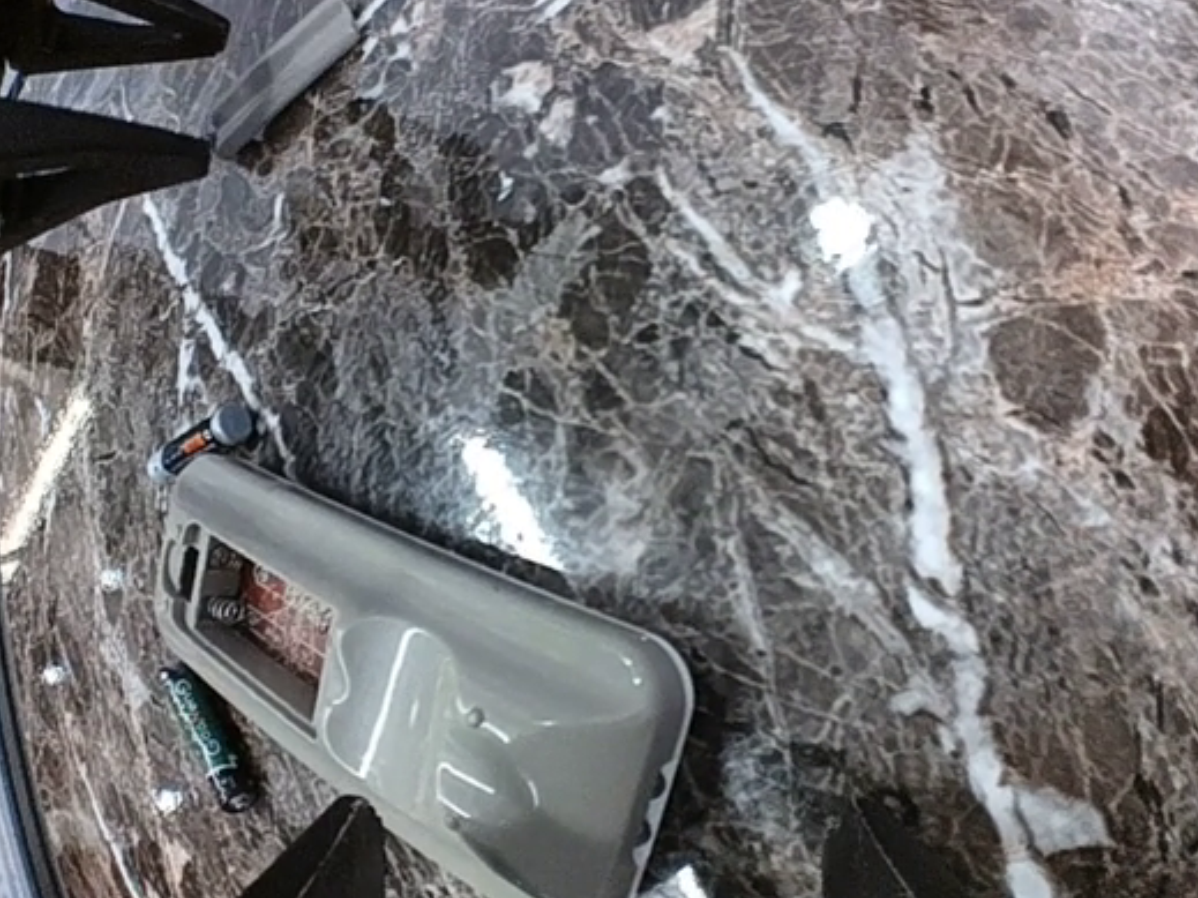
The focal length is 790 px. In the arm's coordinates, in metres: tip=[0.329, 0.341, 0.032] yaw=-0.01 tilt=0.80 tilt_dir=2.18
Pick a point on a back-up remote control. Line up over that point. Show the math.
Back-up remote control: pixel (469, 716)
Spot straight below the gripper: (621, 835)
Error right in the picture ≈ -0.019 m
Error up in the picture ≈ 0.016 m
Picture right, in the arm's axes = (cos(yaw), sin(yaw)) = (cos(-0.01), sin(-0.01)) = (1.000, -0.010)
Picture up, in the arm's axes = (-sin(yaw), cos(yaw)) = (0.010, 1.000)
Move = error right * picture right + error up * picture up = -0.019 * (1.000, -0.010) + 0.016 * (0.010, 1.000) = (-0.019, 0.016) m
Goal = tip + move = (0.329, 0.341) + (-0.019, 0.016) = (0.310, 0.357) m
Distance to move = sqrt((-0.019)^2 + 0.016^2) = 0.025 m
Lined up to begin with (within 0.02 m)? 0.025 >= 0.02, so no
